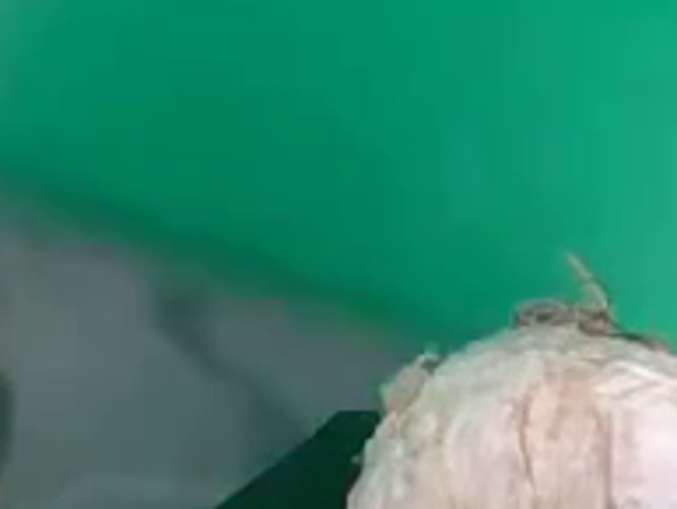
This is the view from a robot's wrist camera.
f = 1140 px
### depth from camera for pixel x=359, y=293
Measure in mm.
Pixel x=359, y=293 sits about 273 mm away.

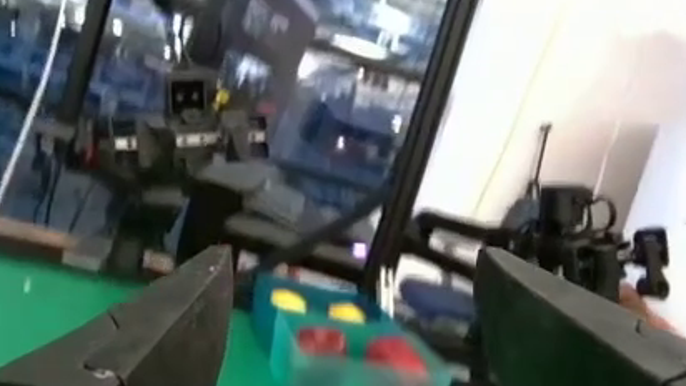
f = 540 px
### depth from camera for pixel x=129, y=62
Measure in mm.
Pixel x=129, y=62 sits about 2787 mm away.

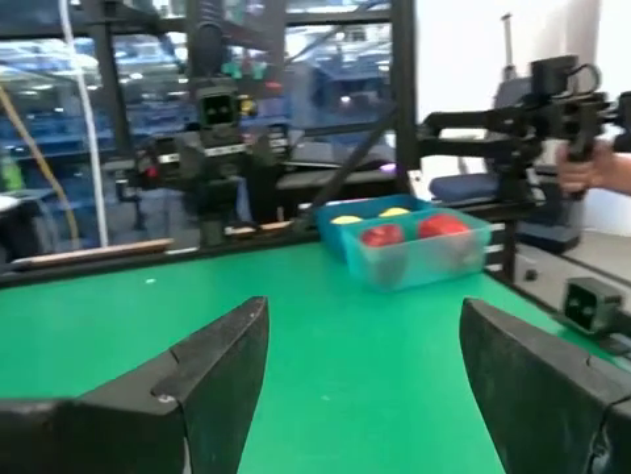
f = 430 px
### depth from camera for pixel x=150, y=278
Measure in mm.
Pixel x=150, y=278 sits about 695 mm away.

